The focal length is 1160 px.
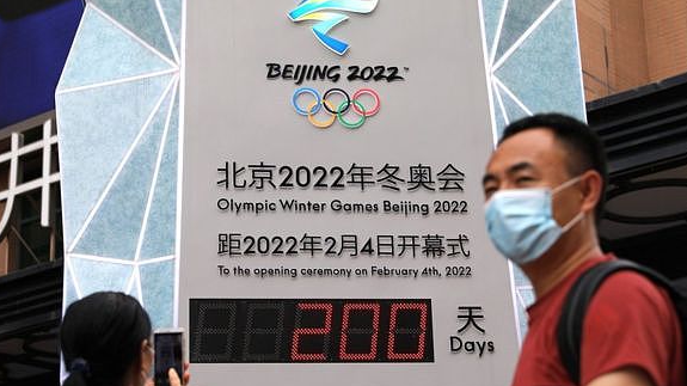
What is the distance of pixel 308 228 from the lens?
759 cm

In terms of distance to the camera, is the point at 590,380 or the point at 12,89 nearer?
the point at 590,380

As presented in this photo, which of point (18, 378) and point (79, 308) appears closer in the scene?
point (79, 308)

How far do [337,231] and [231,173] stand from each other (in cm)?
79

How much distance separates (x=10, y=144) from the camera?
16.8 m

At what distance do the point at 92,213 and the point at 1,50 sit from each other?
36.7 feet

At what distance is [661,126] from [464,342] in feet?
12.9

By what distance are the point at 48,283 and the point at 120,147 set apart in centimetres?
606

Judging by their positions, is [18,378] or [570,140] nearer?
[570,140]

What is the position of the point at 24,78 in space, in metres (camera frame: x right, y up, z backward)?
(-4.85, 1.74, -17.65)

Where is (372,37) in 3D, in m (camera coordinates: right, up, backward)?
(0.20, 1.07, -7.99)

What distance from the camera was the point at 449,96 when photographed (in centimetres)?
783

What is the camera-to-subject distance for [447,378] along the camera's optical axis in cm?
738

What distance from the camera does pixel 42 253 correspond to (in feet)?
61.1

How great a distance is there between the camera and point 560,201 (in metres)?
2.47

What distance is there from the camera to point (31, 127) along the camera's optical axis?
54.5 feet

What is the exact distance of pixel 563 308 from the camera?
2.24 metres

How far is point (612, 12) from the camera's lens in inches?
588

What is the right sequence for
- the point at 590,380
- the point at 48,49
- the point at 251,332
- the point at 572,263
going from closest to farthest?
the point at 590,380 → the point at 572,263 → the point at 251,332 → the point at 48,49

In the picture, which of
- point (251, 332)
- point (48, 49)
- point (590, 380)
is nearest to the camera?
point (590, 380)

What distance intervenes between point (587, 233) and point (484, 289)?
510cm

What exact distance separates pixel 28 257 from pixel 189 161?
12.0m

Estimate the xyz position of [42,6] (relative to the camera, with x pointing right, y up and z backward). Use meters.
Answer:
(-4.59, 2.84, -17.67)
